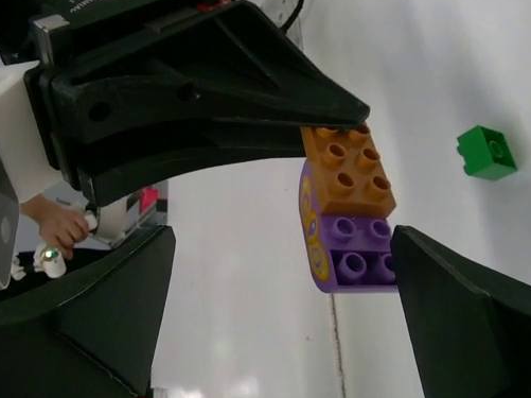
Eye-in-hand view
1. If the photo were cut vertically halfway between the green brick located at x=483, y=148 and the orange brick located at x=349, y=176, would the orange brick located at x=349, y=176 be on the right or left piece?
left
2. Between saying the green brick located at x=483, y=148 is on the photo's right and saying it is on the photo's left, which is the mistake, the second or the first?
the second
